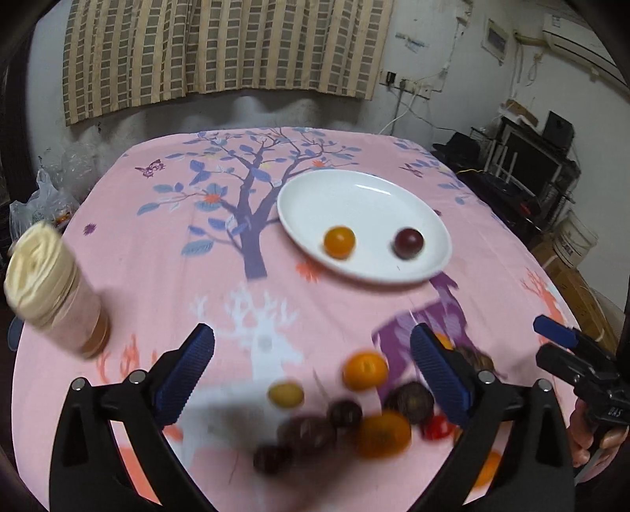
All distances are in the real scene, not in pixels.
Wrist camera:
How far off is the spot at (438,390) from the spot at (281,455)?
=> Approximately 12.2cm.
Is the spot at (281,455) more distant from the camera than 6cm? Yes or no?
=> Yes.
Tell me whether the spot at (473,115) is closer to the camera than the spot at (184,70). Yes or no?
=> No.
